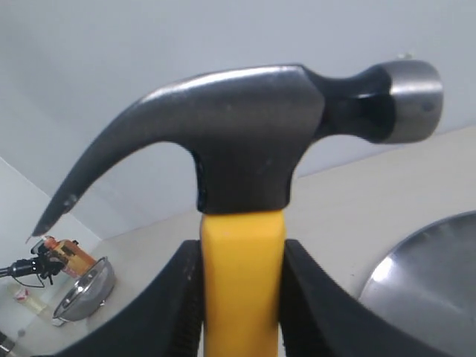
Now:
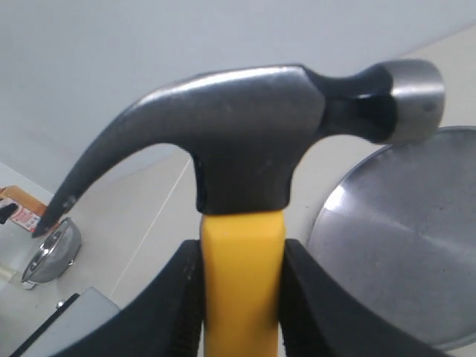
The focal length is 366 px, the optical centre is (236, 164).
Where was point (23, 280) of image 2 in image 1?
[55, 316]
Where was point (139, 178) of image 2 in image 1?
[177, 224]
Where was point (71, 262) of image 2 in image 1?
[102, 303]
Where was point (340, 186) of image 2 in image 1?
[388, 257]
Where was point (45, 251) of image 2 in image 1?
[79, 288]
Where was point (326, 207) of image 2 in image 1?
[373, 277]
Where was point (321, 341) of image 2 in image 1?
on the gripper
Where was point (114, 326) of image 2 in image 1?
on the gripper
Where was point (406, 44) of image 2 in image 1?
[457, 121]
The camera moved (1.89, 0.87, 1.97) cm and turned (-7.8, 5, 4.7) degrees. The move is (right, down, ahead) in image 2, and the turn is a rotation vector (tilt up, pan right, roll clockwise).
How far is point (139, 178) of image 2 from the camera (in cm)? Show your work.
Same point in image 1: (177, 224)
Lens distortion: small
Without the rotation = (177, 224) rotated by (7.8, -5, -4.7) degrees = (148, 180)
Disparity in x = 148 - 139 = 9 px, too small to triangulate
Depth by eye: about 102.7 cm
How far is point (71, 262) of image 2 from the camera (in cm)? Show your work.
Same point in image 1: (102, 303)
Lens distortion: small
Without the rotation = (102, 303) rotated by (7.8, -5, -4.7) degrees = (81, 264)
Disparity in x = 81 - 71 = 10 px
Pixels from centre = 81 - 236 = -155 px
Depth = (focal length * move right - pixels from centre * move ahead) / disparity = (366 * 1.89 - (-155) * 1.97) / 10 = (691.74 - (-305.35)) / 10 = 997.09 / 10 = 99.7 cm
